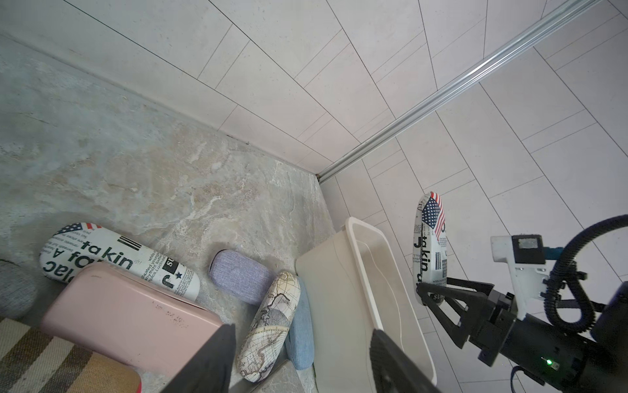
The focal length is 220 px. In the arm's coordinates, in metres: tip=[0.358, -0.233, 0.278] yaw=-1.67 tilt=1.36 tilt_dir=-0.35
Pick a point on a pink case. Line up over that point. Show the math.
Pink case: pixel (112, 313)
Where the gripper would land: (109, 390)
Gap right in the image ≈ -0.038 m
Gap up in the image ≈ 0.049 m
Image right, in the arm's axes = (cos(yaw), sin(yaw)) = (cos(-1.67), sin(-1.67)) = (-0.099, -0.995)
Image up, in the arm's axes = (-sin(yaw), cos(yaw)) = (0.995, -0.099)
Move = gap right × image right + gap up × image up = -0.038 × (-0.099, -0.995) + 0.049 × (0.995, -0.099) = (0.053, 0.033) m
New position = tip + move = (0.358, -0.233) + (0.053, 0.033) = (0.411, -0.200) m
Distance to move = √(0.053² + 0.033²) = 0.062 m
Already lined up (within 0.02 m)? 0.062 ≥ 0.02, so no
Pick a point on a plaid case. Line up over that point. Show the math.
Plaid case: pixel (62, 373)
Where the gripper would land: (109, 390)
Gap right in the image ≈ -0.049 m
Gap up in the image ≈ 0.003 m
Image right, in the arm's axes = (cos(yaw), sin(yaw)) = (cos(-1.67), sin(-1.67)) = (-0.099, -0.995)
Image up, in the arm's axes = (-sin(yaw), cos(yaw)) = (0.995, -0.099)
Move = gap right × image right + gap up × image up = -0.049 × (-0.099, -0.995) + 0.003 × (0.995, -0.099) = (0.008, 0.048) m
New position = tip + move = (0.358, -0.233) + (0.008, 0.048) = (0.366, -0.185) m
Distance to move = √(0.008² + 0.048²) = 0.049 m
Already lined up (within 0.02 m)? 0.049 ≥ 0.02, so no
